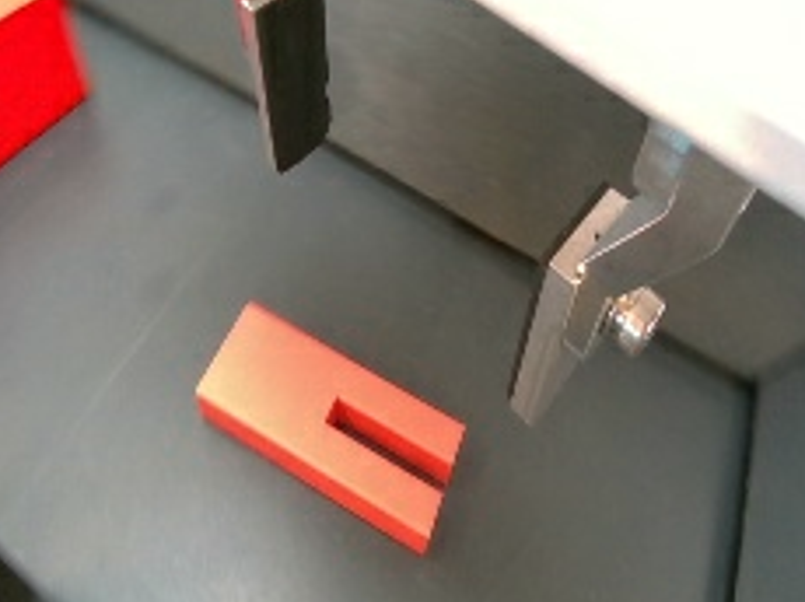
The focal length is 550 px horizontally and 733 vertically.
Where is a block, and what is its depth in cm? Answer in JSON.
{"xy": [376, 453], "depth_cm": 22.5}
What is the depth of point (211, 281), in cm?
25.9
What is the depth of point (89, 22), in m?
0.344
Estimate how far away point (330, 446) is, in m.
0.209
